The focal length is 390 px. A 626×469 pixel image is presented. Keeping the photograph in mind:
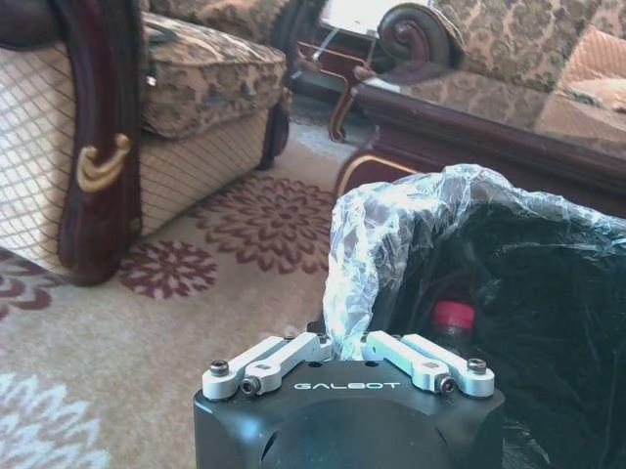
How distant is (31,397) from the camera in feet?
1.898

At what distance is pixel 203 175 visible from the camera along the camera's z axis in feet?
3.402

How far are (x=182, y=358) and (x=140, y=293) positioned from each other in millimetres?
196

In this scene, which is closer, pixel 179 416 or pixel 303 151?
pixel 179 416

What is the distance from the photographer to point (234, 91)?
2.902 feet

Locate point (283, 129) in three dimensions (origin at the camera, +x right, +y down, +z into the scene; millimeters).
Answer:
(-115, -404, 1403)

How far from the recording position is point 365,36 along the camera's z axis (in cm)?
167.3

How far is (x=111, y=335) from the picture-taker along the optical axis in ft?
2.303

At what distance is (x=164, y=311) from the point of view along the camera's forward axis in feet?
2.560

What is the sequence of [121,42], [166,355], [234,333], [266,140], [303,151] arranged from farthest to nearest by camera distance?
1. [303,151]
2. [266,140]
3. [234,333]
4. [166,355]
5. [121,42]

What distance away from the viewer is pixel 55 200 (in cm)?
64.3

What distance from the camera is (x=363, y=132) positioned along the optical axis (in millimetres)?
2157

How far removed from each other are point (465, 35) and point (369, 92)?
1.812 meters

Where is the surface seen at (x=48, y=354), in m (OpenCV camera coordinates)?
(-0.448, 0.192, 0.643)

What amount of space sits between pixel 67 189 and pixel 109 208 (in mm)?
87

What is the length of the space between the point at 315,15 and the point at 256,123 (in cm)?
42.7

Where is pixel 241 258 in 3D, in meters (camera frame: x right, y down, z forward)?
(-0.187, 0.046, 0.980)

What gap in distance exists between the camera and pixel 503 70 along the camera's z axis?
6.402 feet

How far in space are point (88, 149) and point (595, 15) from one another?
226.6 cm

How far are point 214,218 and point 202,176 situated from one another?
0.435 feet

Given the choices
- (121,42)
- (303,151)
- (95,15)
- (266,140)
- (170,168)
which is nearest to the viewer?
(95,15)

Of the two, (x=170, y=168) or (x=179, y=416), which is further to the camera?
(x=170, y=168)

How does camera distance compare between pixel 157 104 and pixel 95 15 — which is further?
pixel 157 104
